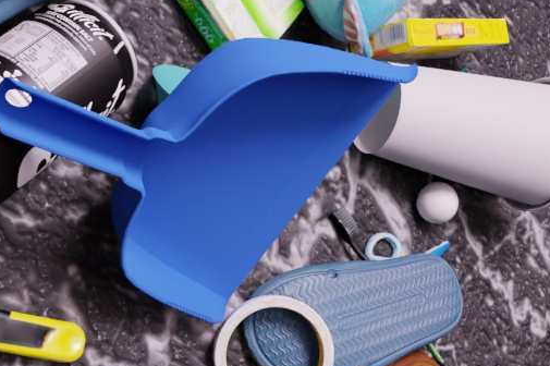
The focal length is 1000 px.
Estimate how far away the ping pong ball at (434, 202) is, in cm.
96.6
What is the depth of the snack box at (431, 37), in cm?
94.5
